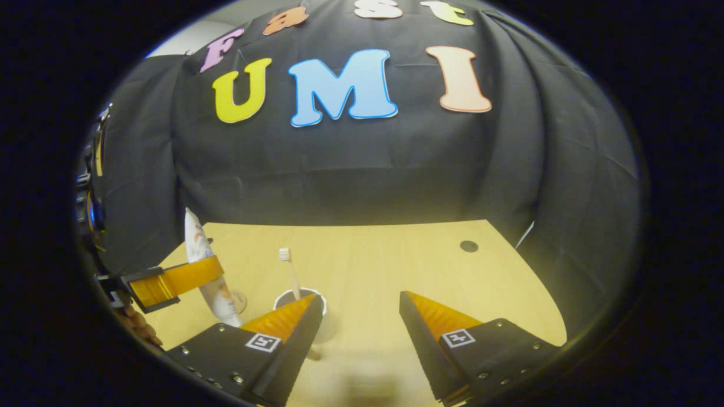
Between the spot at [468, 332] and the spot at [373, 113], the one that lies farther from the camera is the spot at [373, 113].
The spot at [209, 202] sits 70.4 centimetres from the camera.
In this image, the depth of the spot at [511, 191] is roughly 51.9 centimetres.
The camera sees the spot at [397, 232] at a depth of 55.2 centimetres.
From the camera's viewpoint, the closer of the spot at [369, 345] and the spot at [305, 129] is the spot at [369, 345].
